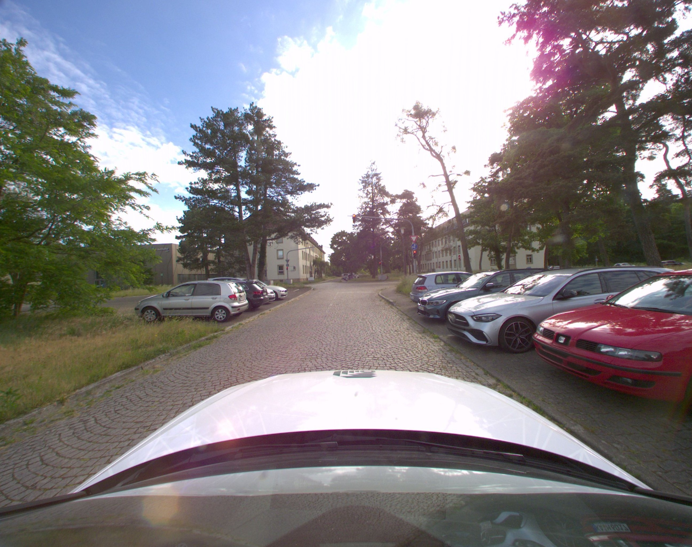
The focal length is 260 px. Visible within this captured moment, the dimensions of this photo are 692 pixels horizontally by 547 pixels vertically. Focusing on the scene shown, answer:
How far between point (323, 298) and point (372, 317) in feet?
28.8

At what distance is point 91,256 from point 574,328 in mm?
13369

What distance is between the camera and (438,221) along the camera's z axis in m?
30.8

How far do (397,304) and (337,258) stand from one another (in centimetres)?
5537

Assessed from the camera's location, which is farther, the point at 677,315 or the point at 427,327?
the point at 427,327

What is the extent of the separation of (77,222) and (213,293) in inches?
223

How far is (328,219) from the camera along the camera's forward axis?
29.1m

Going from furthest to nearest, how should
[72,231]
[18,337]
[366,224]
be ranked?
[366,224]
[72,231]
[18,337]

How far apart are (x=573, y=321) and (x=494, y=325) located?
1.43 m

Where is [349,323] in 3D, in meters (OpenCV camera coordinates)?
(-0.04, 1.59, 8.14)

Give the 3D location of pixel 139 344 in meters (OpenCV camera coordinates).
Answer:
(-4.87, 1.64, 5.97)

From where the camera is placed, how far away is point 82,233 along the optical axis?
25.5 ft

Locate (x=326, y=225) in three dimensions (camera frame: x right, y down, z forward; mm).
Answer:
(-3171, -6007, 33725)

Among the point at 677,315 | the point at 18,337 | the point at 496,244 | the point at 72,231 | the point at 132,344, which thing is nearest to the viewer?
the point at 677,315

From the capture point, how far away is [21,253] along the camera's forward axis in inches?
276

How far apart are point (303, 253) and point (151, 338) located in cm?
5869

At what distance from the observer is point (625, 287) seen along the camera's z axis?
403cm

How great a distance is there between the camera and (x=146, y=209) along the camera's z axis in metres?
10.7

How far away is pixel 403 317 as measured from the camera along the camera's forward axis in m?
9.17

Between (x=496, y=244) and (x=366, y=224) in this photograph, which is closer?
(x=496, y=244)

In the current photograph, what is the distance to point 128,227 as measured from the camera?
10587 millimetres

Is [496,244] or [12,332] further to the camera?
[496,244]

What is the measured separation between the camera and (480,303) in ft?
17.4
